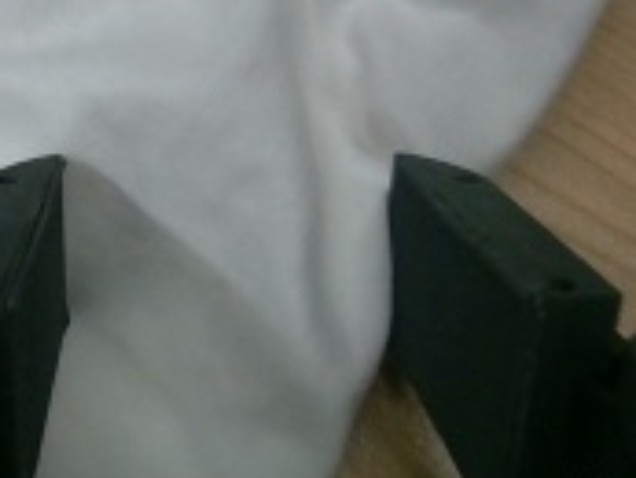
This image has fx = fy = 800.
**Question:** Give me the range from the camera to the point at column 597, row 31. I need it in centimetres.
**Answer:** about 12.6 cm

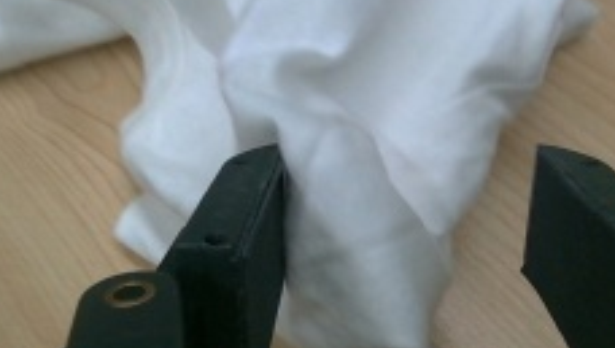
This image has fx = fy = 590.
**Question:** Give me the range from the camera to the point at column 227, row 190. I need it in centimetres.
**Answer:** about 8.5 cm

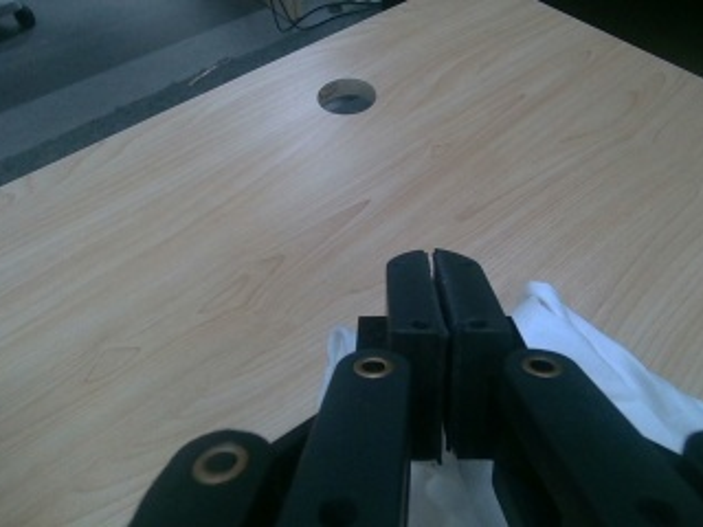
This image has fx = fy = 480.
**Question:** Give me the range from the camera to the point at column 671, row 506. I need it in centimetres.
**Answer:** about 4.5 cm

